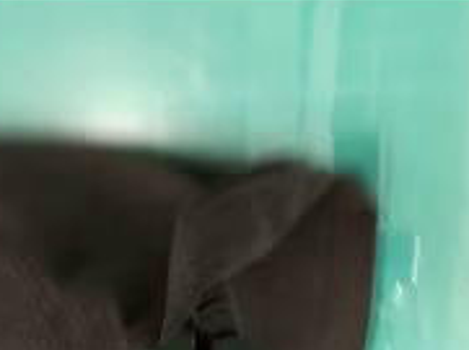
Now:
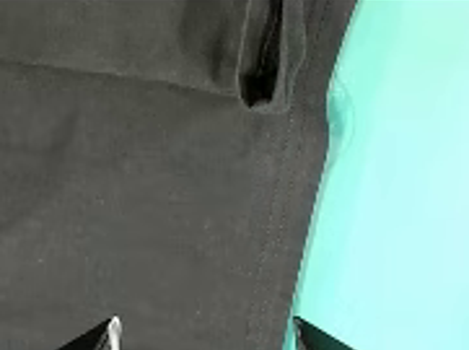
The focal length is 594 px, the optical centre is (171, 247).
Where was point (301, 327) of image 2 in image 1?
on the gripper
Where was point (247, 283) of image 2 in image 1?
out of view
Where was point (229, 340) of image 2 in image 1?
out of view
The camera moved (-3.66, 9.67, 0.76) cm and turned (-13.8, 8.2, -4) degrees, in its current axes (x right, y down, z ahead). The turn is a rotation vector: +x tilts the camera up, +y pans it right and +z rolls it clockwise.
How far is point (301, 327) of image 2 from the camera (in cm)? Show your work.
Same point in image 1: it moves with the camera, so can't triangulate
Estimated depth ≈ 16.0 cm
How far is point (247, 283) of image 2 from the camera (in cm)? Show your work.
Same point in image 1: out of view, so can't triangulate
Estimated depth ≈ 34.7 cm
